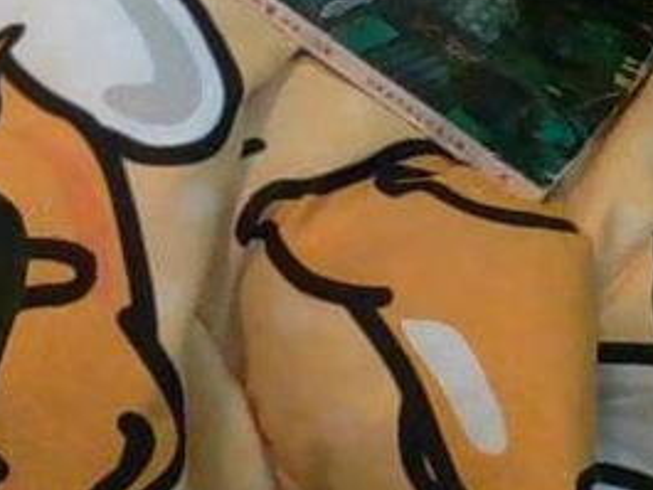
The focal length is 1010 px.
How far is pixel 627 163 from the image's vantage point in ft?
1.004

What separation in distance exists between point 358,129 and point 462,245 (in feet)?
0.166

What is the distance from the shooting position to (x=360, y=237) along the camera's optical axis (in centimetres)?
27.4

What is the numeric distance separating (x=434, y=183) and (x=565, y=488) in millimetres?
86

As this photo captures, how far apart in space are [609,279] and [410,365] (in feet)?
0.227

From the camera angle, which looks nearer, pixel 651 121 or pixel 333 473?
pixel 333 473

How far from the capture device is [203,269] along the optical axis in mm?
264

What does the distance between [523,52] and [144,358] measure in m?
0.160

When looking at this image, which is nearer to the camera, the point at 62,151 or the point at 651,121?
the point at 62,151

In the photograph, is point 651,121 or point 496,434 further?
point 651,121

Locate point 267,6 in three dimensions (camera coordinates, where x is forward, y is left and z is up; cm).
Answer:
(31.1, 1.9, 7.5)

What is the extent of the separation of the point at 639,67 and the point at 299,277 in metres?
0.145

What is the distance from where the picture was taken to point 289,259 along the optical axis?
0.897ft

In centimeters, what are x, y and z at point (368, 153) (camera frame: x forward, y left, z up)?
(29.2, -1.2, 2.6)

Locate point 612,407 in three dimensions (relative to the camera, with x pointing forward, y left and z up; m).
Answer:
(0.295, -0.080, -0.046)

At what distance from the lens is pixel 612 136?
318mm

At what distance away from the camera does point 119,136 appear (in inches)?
10.68

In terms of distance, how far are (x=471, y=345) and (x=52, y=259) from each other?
109 millimetres

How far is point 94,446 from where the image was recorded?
249 mm

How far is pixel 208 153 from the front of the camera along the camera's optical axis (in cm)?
27.1

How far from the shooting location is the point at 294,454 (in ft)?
0.893
